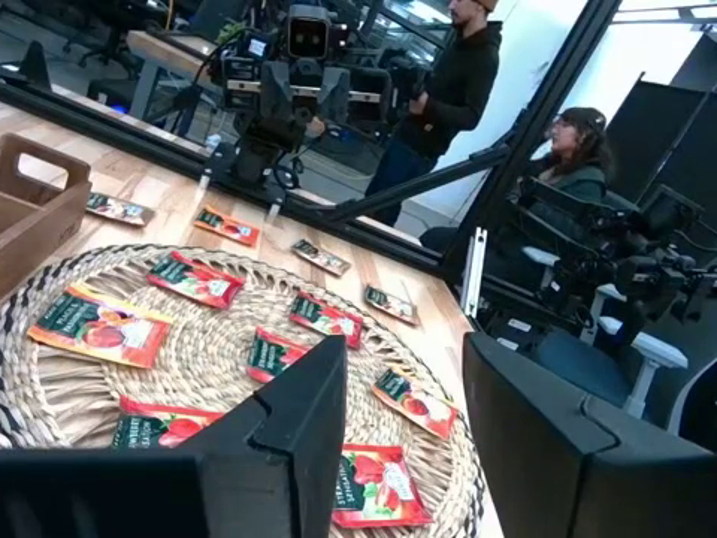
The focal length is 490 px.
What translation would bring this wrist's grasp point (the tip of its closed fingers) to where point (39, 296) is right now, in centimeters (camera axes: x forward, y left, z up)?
(23.0, 23.5, 0.1)

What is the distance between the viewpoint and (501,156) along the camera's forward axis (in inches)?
30.12

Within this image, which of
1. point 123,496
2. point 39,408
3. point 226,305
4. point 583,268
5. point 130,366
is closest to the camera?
point 123,496

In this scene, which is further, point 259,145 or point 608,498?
point 259,145

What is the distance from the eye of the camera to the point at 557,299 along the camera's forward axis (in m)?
0.903

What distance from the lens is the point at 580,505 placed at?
2.34 inches

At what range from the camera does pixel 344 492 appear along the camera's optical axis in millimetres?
304

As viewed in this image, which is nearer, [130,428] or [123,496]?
[123,496]

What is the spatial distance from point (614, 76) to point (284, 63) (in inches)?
125.86

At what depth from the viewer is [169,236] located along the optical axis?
0.520 metres

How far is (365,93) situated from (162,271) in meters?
0.304

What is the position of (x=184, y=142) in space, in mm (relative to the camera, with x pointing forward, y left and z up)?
(796, 285, 207)

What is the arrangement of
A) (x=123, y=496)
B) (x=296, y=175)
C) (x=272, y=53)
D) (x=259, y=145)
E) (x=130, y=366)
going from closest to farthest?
(x=123, y=496) < (x=130, y=366) < (x=272, y=53) < (x=259, y=145) < (x=296, y=175)

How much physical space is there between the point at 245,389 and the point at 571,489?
12.45 inches

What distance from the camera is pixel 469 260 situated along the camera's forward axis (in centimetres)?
78.1

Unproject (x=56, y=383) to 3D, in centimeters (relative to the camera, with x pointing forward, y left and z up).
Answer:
(28.2, 17.7, -6.7)

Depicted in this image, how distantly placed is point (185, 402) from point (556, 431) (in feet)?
0.964

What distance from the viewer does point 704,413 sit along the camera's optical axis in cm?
118.3

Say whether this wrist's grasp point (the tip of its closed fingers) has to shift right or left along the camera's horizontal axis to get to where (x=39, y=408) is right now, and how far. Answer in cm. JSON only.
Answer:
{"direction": "left", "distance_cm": 18.5}

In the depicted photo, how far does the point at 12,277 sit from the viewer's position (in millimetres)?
334

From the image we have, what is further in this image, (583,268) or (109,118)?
(583,268)

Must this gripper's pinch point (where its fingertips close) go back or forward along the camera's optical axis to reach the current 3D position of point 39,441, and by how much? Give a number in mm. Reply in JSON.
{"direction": "forward", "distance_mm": 137}

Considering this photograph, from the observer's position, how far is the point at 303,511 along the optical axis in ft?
0.211

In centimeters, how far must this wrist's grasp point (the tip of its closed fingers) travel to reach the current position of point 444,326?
55.8

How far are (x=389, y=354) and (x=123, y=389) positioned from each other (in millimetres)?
268

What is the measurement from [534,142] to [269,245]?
0.443m

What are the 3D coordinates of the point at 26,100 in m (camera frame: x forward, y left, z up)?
(0.650, 0.446, 0.226)
